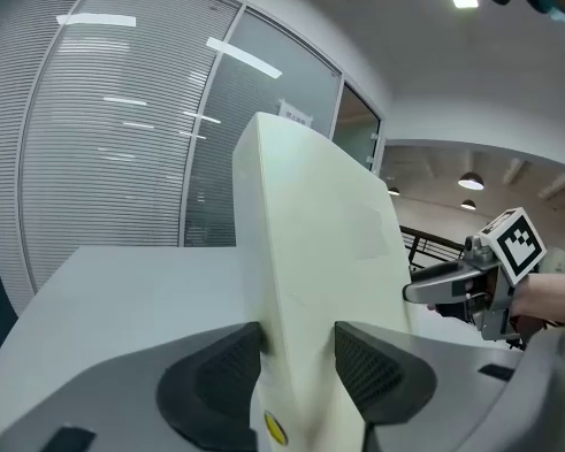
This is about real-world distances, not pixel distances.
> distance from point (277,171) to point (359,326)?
105 millimetres
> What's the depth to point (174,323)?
264 millimetres
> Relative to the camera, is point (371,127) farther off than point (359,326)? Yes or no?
yes
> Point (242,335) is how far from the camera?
76 millimetres
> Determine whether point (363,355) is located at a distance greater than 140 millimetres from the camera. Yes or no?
no
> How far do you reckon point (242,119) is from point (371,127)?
1760 millimetres
